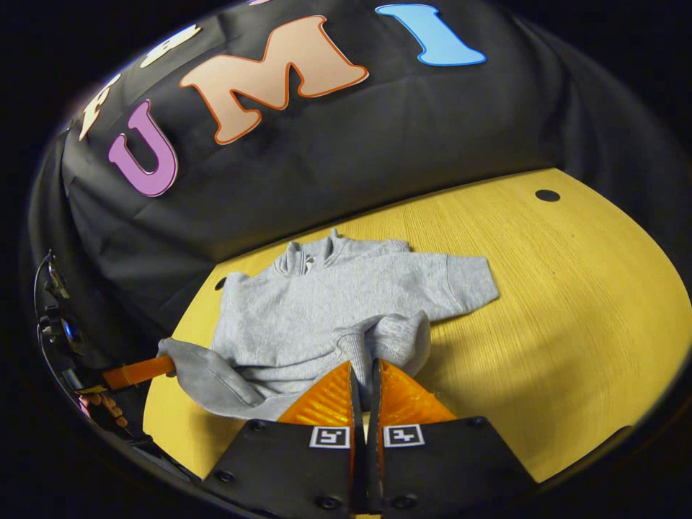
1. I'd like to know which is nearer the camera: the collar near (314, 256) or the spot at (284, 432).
spot at (284, 432)
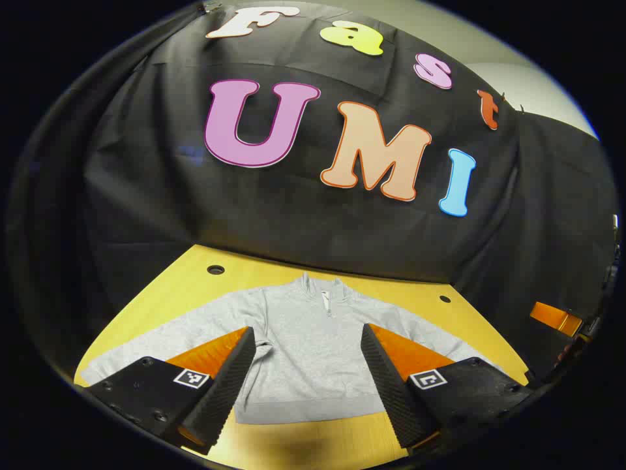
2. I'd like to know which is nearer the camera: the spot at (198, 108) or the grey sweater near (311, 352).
grey sweater near (311, 352)
